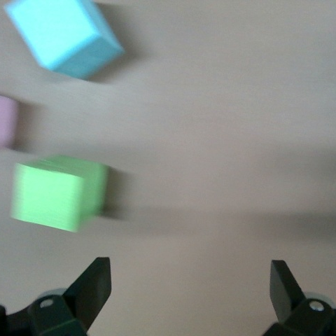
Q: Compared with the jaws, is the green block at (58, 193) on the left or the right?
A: Pretty sure it's left.
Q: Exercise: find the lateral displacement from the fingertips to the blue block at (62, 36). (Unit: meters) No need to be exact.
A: From here, 0.12 meters left.
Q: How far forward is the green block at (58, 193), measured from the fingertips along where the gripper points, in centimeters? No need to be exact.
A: Close to 11 centimeters.
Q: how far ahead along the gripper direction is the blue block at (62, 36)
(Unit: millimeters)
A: 87 millimeters more.
